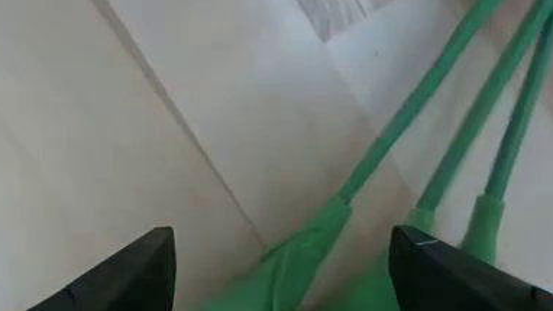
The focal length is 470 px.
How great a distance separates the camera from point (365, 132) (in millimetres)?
130

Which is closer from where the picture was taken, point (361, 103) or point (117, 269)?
point (117, 269)

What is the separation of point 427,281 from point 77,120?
97 mm

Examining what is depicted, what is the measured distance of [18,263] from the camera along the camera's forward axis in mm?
127

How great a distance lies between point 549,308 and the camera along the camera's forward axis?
0.225 feet

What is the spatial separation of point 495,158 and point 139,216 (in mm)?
100

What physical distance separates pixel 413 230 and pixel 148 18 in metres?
0.086

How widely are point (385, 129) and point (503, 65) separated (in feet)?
0.115

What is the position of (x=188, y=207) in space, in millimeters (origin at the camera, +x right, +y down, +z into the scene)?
(-25, 15, 129)

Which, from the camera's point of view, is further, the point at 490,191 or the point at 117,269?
the point at 490,191

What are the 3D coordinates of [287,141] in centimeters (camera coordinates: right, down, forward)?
(0.3, -0.4, 12.9)

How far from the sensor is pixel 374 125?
0.427 ft

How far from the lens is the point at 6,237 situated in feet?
0.415

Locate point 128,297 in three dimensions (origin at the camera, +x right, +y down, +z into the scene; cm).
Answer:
(-2.3, 2.2, 7.0)

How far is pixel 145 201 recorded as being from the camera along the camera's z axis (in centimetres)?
12.8

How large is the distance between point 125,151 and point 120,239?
25 millimetres

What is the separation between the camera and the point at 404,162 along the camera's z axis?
13.1cm

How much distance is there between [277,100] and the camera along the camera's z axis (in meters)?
0.128

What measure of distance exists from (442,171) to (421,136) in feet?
0.036

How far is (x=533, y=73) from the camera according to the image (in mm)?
130
